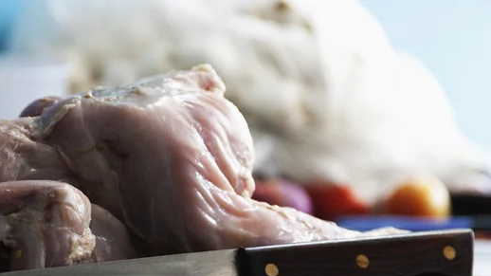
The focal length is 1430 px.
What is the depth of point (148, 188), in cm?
77.0
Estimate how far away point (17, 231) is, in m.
0.717
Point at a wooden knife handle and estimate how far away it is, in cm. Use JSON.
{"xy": [358, 267], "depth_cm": 75.8}
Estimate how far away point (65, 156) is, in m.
0.777
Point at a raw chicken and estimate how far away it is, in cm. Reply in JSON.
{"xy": [173, 165], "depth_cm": 76.5}
